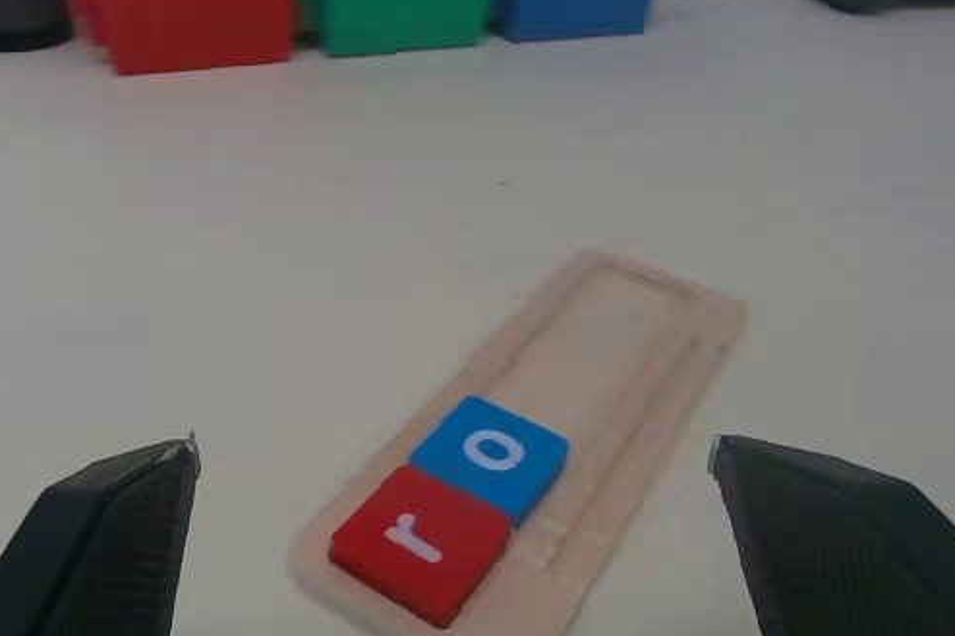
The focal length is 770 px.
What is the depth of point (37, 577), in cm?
6.6
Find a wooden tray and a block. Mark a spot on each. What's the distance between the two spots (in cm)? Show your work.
Wooden tray: pixel (609, 354), depth ≈ 26.0 cm
Block: pixel (420, 542), depth ≈ 18.2 cm
Difference in the image plane ≈ 8.3 cm
Depth difference = 26.0 - 18.2 = 7.8 cm
Total distance = sqrt(difference in the image plane^2 + depth difference^2) = sqrt(8.3^2 + 7.8^2) = 11.4 cm
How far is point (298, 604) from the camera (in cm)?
18.3
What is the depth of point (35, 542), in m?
0.069
